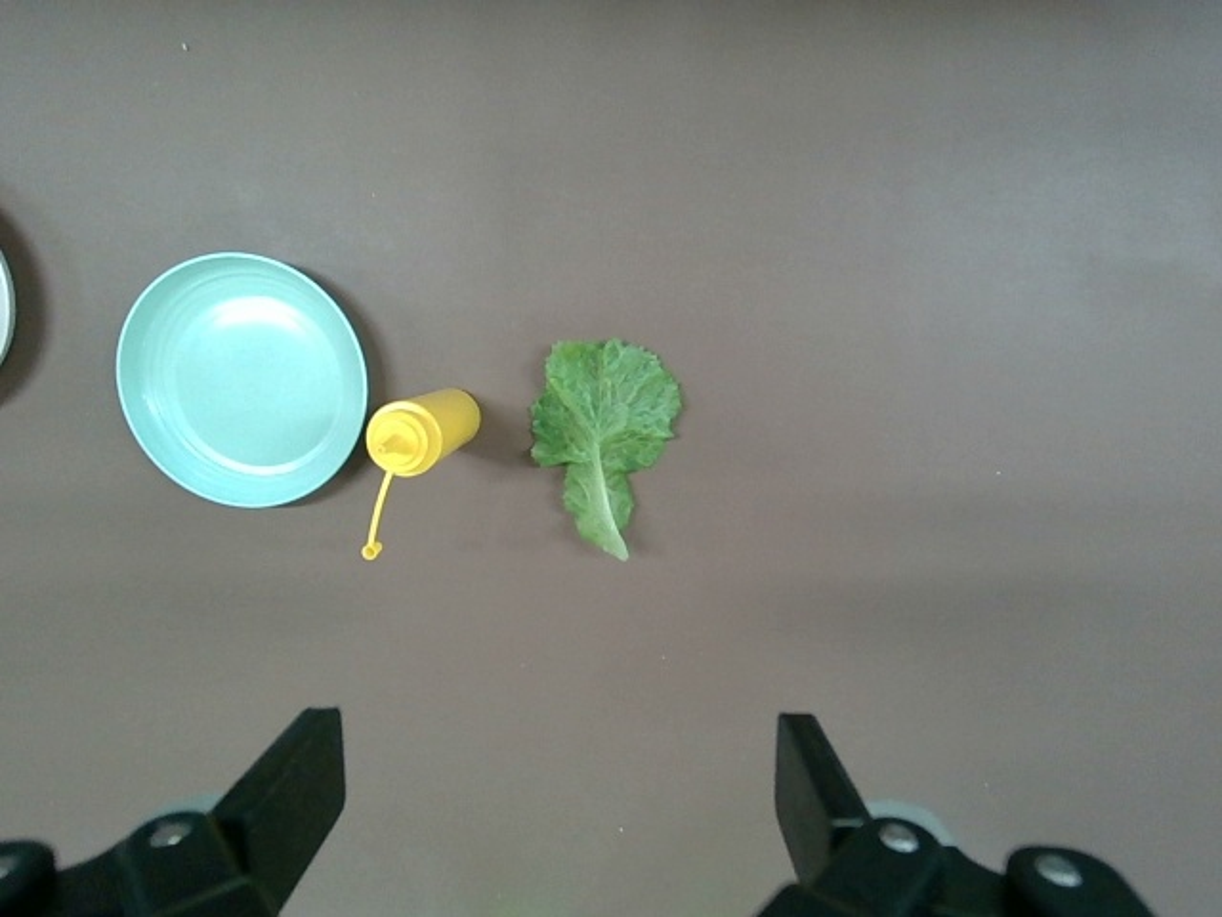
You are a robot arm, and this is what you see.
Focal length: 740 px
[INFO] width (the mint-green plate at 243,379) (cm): 20
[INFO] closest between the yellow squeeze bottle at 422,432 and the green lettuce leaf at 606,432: yellow squeeze bottle
